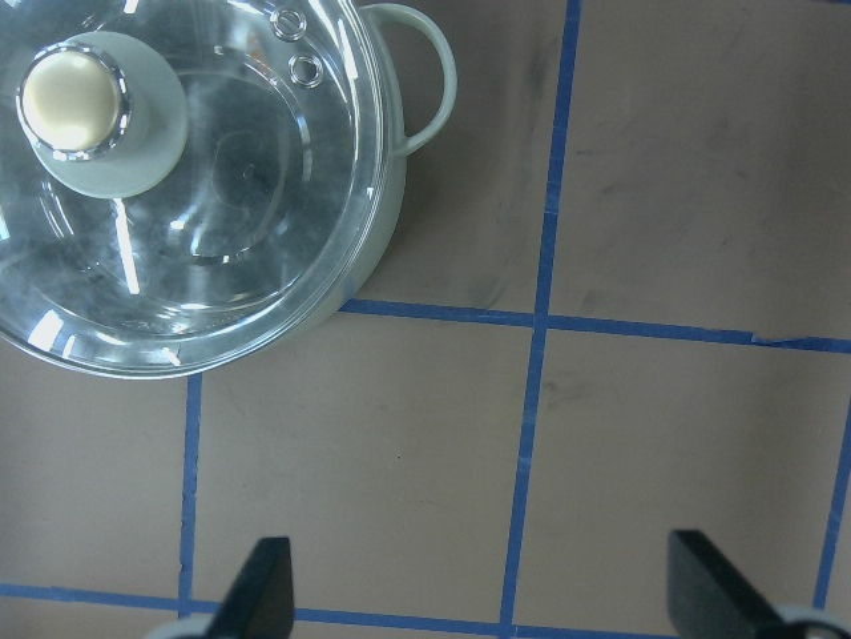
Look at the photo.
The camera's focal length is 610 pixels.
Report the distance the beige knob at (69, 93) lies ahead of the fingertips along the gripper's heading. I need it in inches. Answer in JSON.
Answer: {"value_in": 3.3}
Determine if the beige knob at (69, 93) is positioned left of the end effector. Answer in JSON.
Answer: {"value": true}
